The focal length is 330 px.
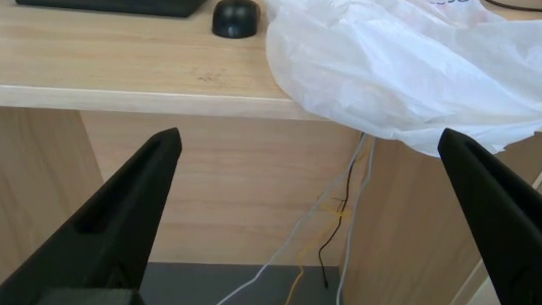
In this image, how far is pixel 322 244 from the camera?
1.045m

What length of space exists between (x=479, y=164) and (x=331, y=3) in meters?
0.169

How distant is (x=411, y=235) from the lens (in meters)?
0.596

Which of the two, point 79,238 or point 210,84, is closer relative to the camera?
point 79,238

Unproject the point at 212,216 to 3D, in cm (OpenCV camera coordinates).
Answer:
(-17.4, 19.2, 99.6)

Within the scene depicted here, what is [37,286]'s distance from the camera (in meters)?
0.067

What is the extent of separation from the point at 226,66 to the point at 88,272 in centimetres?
25.2

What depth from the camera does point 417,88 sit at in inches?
8.04

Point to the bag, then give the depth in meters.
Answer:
[410, 54], 0.199 meters

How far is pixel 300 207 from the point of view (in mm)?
968

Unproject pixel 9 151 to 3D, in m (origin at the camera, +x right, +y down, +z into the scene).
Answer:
(-0.472, -0.002, 0.618)

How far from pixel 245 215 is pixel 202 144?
0.270 m

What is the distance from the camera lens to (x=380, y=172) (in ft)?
2.457

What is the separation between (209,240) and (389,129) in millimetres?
929

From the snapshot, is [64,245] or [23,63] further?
[23,63]

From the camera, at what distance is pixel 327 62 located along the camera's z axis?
0.727 ft

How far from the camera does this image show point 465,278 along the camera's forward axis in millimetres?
430

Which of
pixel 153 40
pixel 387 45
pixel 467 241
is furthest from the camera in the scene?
pixel 467 241

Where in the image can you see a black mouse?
[234, 18]
